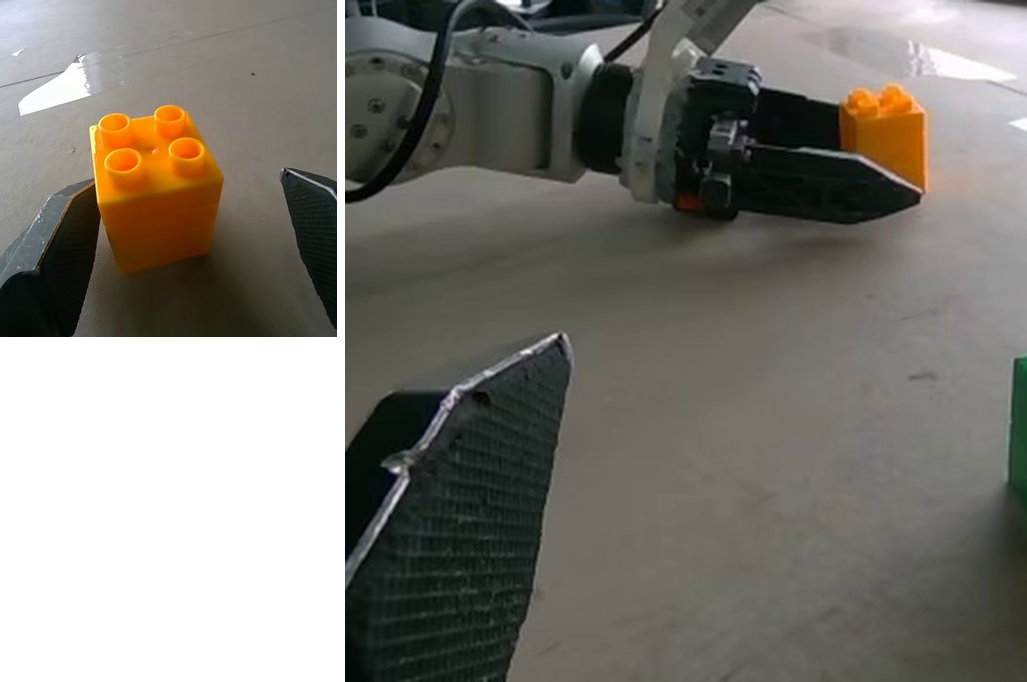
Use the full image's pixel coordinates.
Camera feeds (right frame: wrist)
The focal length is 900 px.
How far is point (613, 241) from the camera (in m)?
0.368
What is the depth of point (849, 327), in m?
0.298
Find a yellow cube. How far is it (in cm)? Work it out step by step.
Pixel: (884, 136)
Endpoints: (840, 138), (926, 138)
Size in pixels = 926 − 840 = 86 px
Physical size ≈ 3.6 cm
Depth = focal length × physical size ÷ size in pixels = 900 × 3.6 ÷ 86 = 37.7 cm
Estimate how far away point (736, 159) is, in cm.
35.3
